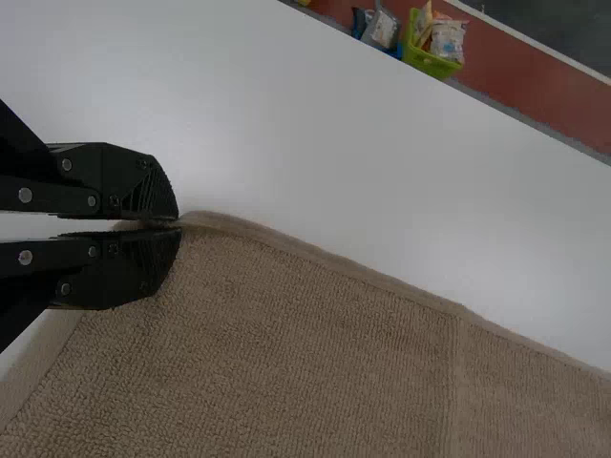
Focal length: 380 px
| range delta the point at 519,17 minus the point at 320,20 (m) | 0.768 |
| Euclidean distance the point at 519,17 to the point at 407,117 (m) | 3.061 |
| the point at 408,415 distance from viewpoint (m) | 0.192 |
| the point at 593,399 z distance from camera (m) | 0.229 |
| the point at 407,117 distance from lens (m) | 0.311 |
| the point at 528,44 distance to camera (m) | 2.437 |
| the point at 537,198 camera range (m) | 0.308 |
| estimated 3D distance, the point at 537,198 to the point at 320,20 (m) | 1.854 |
